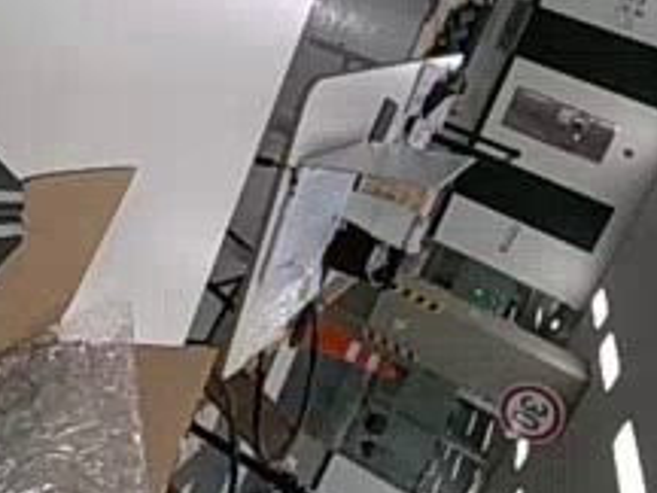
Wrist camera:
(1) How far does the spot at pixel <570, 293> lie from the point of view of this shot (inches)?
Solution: About 418.2 inches from the camera.
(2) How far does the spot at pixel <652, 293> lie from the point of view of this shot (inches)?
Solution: About 285.2 inches from the camera.
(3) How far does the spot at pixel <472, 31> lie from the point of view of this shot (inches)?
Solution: About 223.3 inches from the camera.
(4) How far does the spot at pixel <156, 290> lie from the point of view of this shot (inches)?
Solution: About 22.2 inches from the camera.
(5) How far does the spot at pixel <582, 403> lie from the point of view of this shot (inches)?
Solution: About 308.3 inches from the camera.
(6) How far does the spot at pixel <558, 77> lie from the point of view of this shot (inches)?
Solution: About 395.8 inches from the camera.
